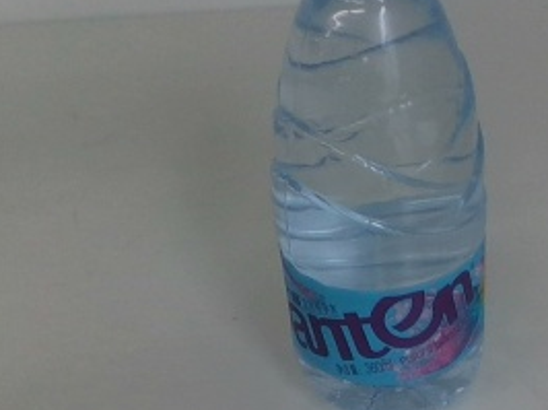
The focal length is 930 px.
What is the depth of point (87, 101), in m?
0.533
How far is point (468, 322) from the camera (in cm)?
29.8
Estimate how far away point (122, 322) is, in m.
0.373
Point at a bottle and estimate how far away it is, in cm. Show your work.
Location: (378, 188)
Endpoints: (277, 150), (483, 150)
Apparent span = 483 − 277 = 206 px
Actual span ≈ 6.1 cm
Depth = focal length × actual span ÷ apparent span = 930 × 6.1 ÷ 206 = 27.5 cm
